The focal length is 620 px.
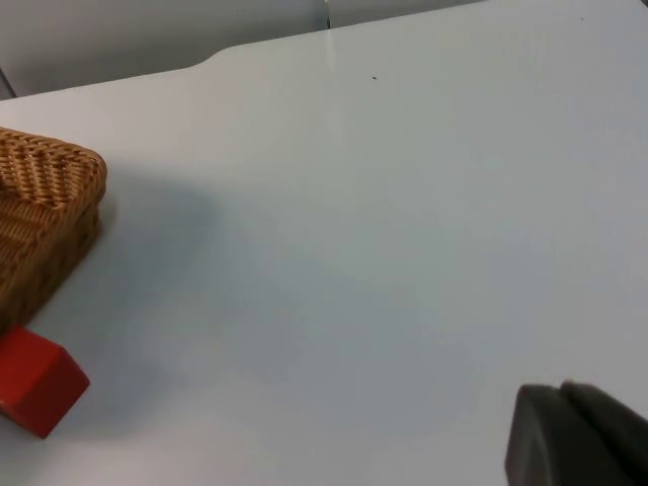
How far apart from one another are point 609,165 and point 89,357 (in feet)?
1.48

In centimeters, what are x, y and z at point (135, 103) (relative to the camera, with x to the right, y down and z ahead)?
(-20.6, -17.3, 68.3)

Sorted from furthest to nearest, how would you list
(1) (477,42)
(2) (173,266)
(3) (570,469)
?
(1) (477,42), (2) (173,266), (3) (570,469)

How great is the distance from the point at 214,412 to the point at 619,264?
1.025ft

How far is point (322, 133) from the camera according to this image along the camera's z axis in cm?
61.3

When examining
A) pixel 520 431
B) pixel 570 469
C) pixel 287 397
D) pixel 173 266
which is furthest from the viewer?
pixel 173 266

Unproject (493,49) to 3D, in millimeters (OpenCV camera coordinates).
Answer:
(185, -230, 676)

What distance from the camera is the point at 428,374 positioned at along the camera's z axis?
1.372 ft

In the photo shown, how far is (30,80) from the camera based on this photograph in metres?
0.78

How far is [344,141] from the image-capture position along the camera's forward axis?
1.968ft

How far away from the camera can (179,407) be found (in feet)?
1.39

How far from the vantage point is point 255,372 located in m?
0.44

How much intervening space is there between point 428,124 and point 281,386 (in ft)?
1.02

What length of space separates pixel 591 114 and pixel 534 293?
0.753ft

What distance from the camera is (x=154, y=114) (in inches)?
26.21

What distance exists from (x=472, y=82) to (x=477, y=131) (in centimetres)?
8.1

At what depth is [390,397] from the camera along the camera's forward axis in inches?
16.13

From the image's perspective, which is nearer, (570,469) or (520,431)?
(570,469)

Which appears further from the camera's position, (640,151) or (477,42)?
(477,42)

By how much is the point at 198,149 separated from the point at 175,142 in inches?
1.18

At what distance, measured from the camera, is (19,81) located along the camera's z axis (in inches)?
30.66

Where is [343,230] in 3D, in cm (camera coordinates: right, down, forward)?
(1.8, -2.6, 51.9)

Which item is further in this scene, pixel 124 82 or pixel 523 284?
pixel 124 82
